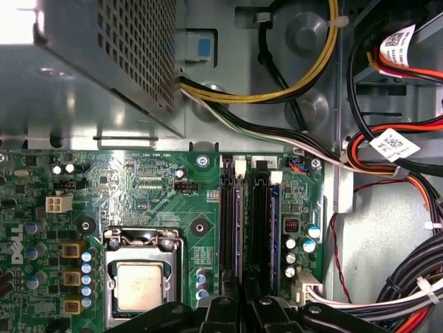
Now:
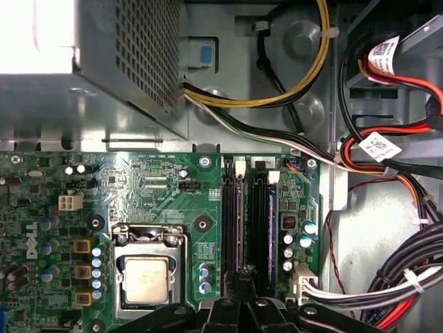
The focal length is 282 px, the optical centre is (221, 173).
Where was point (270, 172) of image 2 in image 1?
[272, 172]
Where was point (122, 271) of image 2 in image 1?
[113, 277]
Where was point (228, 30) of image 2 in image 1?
[227, 22]
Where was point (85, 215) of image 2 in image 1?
[74, 218]
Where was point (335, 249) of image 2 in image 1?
[339, 254]
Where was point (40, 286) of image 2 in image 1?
[26, 293]
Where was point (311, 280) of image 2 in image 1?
[315, 287]
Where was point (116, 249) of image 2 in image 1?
[107, 253]
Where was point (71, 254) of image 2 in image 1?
[59, 259]
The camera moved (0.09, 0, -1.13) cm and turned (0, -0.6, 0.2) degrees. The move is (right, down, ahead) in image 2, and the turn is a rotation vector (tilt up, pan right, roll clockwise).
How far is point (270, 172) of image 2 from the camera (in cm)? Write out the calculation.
Same point in image 1: (272, 172)
Lens distortion: small
With the camera's turn undone = (272, 172) rotated by (0, 0.6, -0.2) degrees = (275, 172)
Parallax in x = 275 − 270 = 5 px, too small to triangulate
Estimated depth ≈ 17.5 cm
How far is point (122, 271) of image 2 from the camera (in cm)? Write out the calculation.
Same point in image 1: (113, 277)
Lens distortion: small
With the camera's turn undone = (113, 277) rotated by (0, 0.6, -0.2) degrees = (117, 277)
Parallax in y = 277 − 271 = 6 px, too small to triangulate
Estimated depth ≈ 19.1 cm
